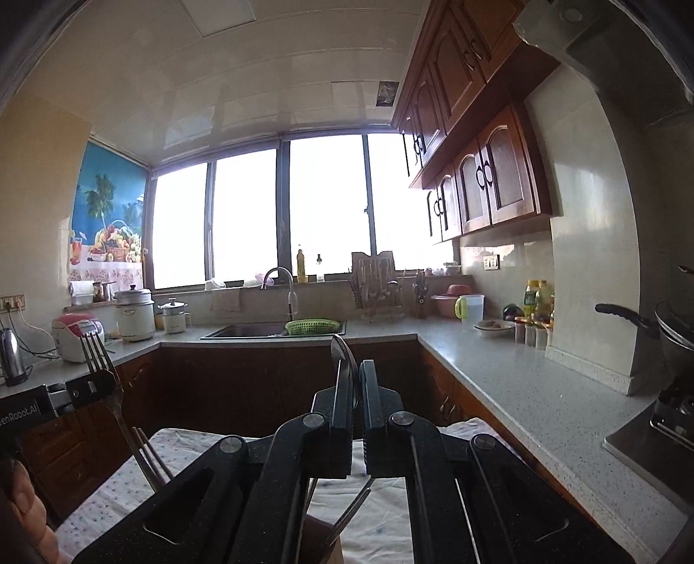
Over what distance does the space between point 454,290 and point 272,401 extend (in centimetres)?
116.4

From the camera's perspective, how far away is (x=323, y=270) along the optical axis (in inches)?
71.17

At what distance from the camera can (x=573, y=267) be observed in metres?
0.529

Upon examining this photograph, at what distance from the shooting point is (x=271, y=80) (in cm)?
111.8

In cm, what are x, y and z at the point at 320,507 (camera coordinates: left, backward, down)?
(4.6, -29.6, 30.4)

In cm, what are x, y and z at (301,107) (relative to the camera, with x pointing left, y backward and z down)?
(34.8, -146.1, -128.8)

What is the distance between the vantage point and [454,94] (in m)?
0.831

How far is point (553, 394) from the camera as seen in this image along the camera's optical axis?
43.2cm

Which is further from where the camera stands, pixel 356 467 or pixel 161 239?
pixel 161 239

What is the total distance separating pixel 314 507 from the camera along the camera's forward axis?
297mm

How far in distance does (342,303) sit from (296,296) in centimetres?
28.9

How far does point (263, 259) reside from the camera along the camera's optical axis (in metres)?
1.808

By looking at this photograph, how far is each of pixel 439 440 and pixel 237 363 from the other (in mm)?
1266

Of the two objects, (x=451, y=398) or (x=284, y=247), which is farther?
(x=284, y=247)

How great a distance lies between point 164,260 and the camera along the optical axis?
5.817ft

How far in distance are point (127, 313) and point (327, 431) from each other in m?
1.587

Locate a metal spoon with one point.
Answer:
(343, 352)

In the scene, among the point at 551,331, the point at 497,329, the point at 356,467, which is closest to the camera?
the point at 356,467
